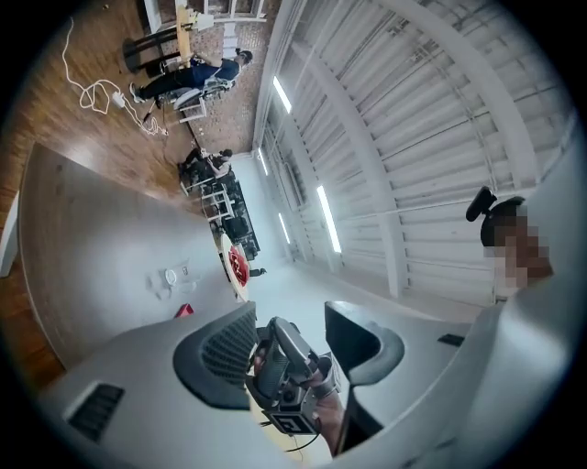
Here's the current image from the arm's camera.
**Seen from the camera, which is farther off, the spot at 316,292 or the spot at 268,127?**
the spot at 268,127

**What's the range from the camera to the spot at 404,289?**
1.87m

**How far back from the lens is the spot at 312,310?**
2.56m

**What depth does the camera see the spot at 262,144 at?**
4.50m

**From where the camera is, is the spot at 298,164 the more distant one compared to the spot at 310,318?**
yes

**What's the length of the vector from the spot at 262,144 to the spot at 298,164?**
2.17m

